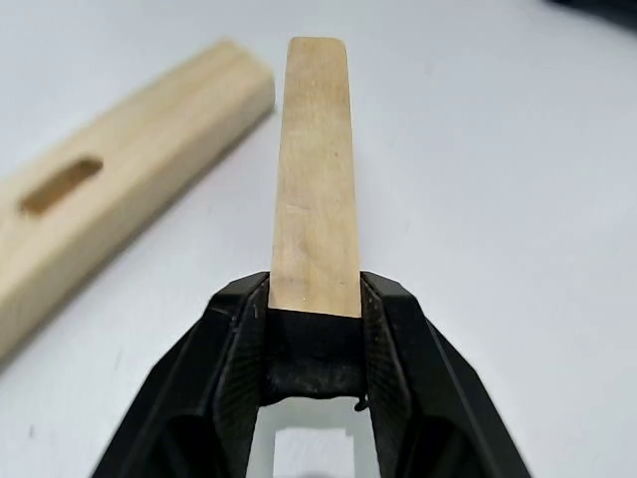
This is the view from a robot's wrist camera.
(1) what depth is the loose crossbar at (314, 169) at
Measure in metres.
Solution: ~0.114 m
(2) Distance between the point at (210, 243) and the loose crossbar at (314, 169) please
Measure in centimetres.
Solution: ~5.7 cm
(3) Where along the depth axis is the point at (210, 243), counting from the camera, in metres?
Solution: ~0.134 m
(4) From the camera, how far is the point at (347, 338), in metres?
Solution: ~0.088 m
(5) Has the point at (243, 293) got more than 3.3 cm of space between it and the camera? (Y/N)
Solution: Y
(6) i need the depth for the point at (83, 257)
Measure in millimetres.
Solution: ~116 mm
